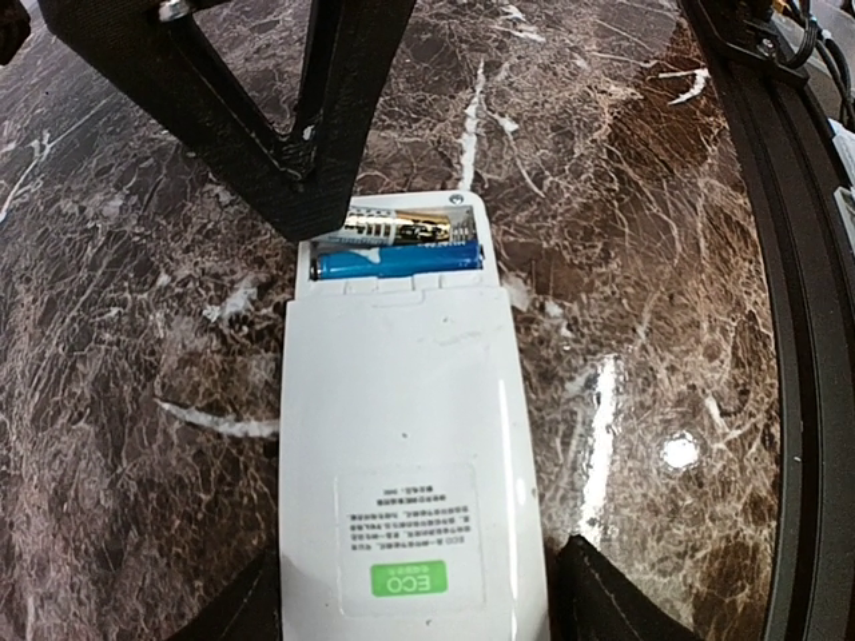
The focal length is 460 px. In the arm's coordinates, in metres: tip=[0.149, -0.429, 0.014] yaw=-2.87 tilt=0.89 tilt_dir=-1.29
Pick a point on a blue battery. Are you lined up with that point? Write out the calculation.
Blue battery: pixel (414, 259)
Where the gripper would land, going straight down: (427, 565)
Gap right in the image ~ -0.002 m
Gap up in the image ~ 0.072 m
Image right, in the arm's axes = (cos(yaw), sin(yaw)) = (cos(-2.87), sin(-2.87)) = (-0.963, -0.268)
Image up, in the arm's axes = (-sin(yaw), cos(yaw)) = (0.268, -0.963)
Move = gap right * image right + gap up * image up = -0.002 * (-0.963, -0.268) + 0.072 * (0.268, -0.963) = (0.021, -0.069) m
Target = tip + move = (0.149, -0.429) + (0.021, -0.069) = (0.170, -0.498) m
Length of the move = sqrt(0.021**2 + (-0.069)**2) = 0.072 m
Lined up (within 0.02 m)? 0.072 >= 0.02, so no
